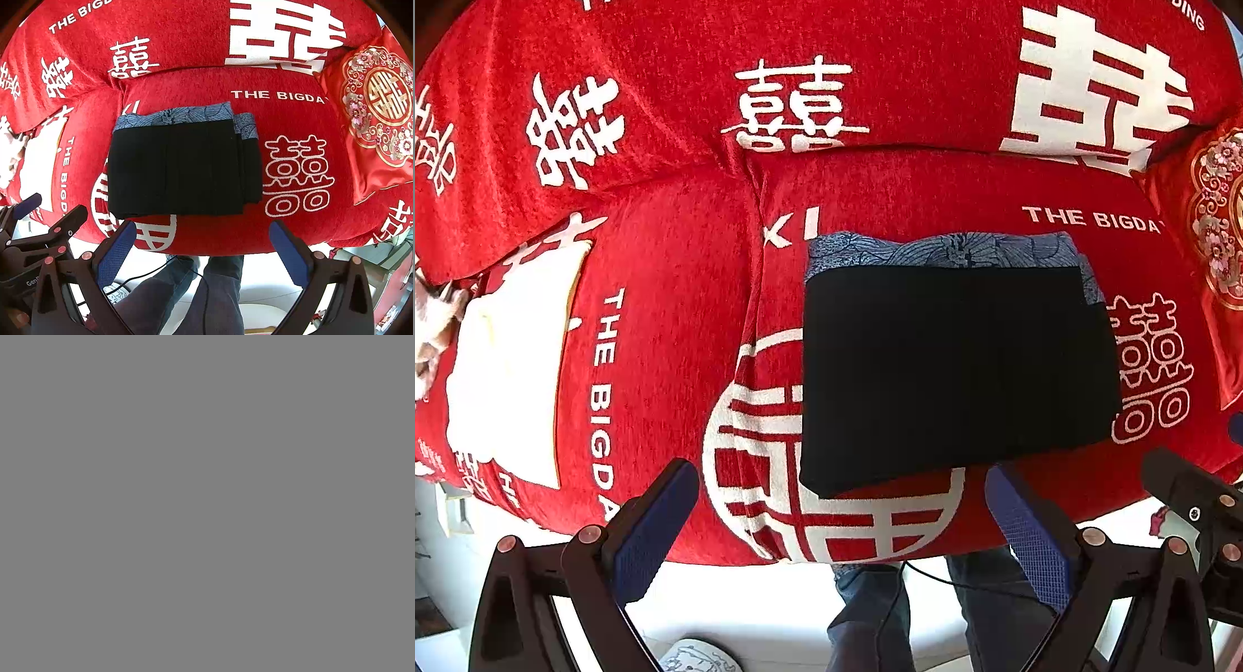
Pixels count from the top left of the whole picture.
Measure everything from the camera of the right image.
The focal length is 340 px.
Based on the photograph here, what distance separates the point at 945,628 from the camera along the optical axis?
1.972 ft

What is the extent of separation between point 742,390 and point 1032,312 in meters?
0.286

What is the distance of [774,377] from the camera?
34.8cm

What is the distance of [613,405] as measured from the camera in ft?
1.113

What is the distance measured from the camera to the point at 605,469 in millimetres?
319

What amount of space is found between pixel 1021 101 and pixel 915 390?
0.394 meters

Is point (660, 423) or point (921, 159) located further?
point (921, 159)

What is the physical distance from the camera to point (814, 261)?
27.7 cm

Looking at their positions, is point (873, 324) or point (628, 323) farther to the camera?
point (628, 323)

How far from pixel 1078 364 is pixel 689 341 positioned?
15.21 inches

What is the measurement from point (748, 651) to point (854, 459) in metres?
0.883

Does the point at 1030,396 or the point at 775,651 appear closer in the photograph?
the point at 1030,396

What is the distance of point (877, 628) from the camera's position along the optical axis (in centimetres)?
34.2

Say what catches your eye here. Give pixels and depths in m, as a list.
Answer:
- black pants (954, 371): 0.243 m
- red sofa cover (669, 315): 0.374 m

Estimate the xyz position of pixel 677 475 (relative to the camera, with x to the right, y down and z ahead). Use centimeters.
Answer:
(-5.0, 4.5, 9.9)

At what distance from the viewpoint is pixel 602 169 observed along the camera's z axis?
1.225ft

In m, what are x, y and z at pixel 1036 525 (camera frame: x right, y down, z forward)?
(0.055, 0.050, 0.069)

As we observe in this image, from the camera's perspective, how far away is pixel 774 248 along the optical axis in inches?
16.01
